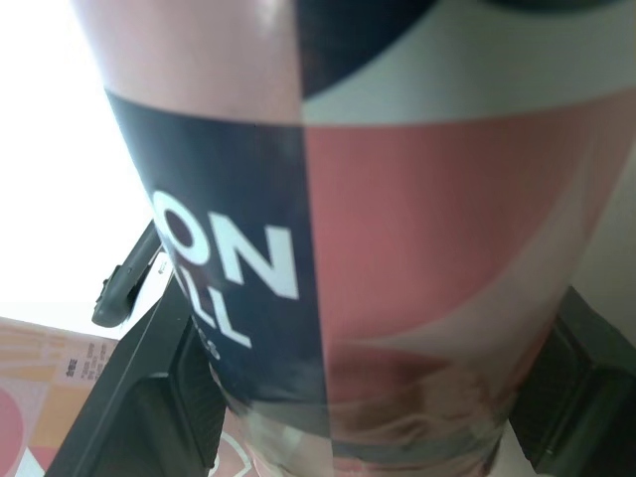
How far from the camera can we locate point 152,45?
4.0 centimetres

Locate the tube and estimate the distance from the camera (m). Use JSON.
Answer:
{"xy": [397, 248], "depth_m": 0.046}

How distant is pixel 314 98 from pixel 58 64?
583 millimetres

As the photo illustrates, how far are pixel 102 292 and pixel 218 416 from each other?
52.1 cm

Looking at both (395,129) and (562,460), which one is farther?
(562,460)

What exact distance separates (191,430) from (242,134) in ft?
0.164

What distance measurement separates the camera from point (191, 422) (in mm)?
63

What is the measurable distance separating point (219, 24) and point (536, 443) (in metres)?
0.076

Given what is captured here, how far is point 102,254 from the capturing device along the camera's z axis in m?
0.543

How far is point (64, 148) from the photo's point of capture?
0.501m

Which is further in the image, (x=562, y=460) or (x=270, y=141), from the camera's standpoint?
(x=562, y=460)

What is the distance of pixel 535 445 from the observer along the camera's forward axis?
0.214 feet

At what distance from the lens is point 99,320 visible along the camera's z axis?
1.628 ft

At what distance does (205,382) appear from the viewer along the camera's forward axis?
0.215 ft

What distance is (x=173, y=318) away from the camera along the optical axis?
2.56 inches

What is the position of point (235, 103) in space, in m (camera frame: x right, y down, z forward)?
(-0.008, -0.013, 0.040)

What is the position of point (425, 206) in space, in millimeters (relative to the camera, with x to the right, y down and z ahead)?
(12, -3, 43)
